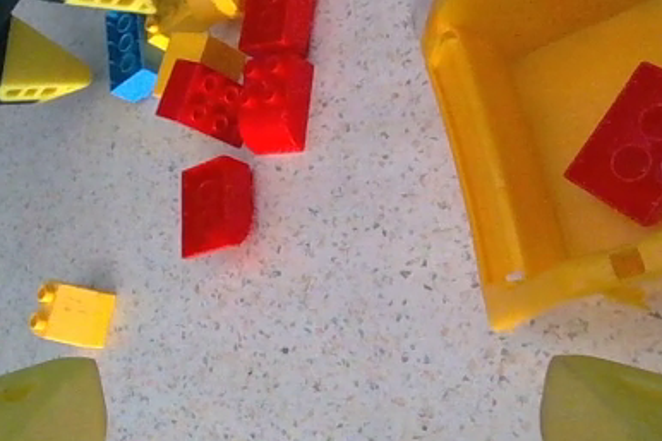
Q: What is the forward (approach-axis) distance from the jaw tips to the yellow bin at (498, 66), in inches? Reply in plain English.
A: The approach-axis offset between the TCP and the yellow bin at (498, 66) is 7.4 in.
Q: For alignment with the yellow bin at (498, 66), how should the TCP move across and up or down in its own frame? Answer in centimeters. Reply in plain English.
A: The sideways and vertical offset from the gripper's axis to the yellow bin at (498, 66) is 7.3 cm right and 2.0 cm down.
